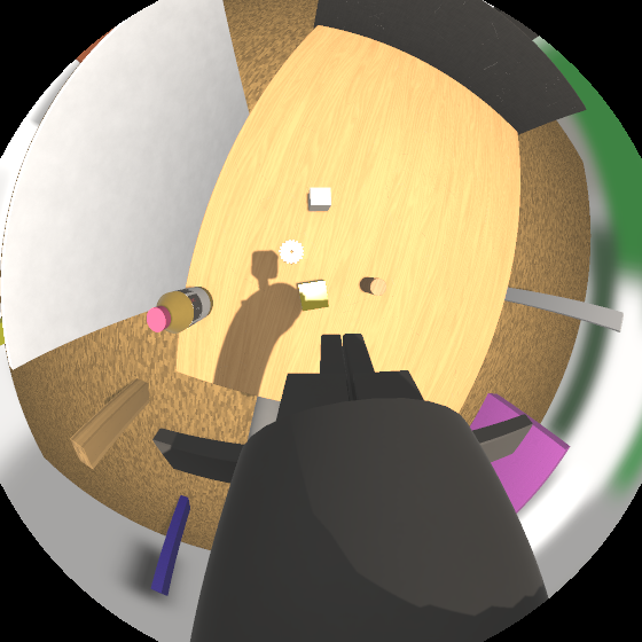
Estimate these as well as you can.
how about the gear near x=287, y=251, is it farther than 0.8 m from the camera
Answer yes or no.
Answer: No
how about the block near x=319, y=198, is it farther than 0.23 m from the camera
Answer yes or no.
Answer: Yes
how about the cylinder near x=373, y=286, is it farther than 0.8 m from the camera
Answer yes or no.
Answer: No
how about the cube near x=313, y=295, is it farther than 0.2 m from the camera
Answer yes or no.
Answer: Yes
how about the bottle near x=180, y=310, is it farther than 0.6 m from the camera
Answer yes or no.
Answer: No
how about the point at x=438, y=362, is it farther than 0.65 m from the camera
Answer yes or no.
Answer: No
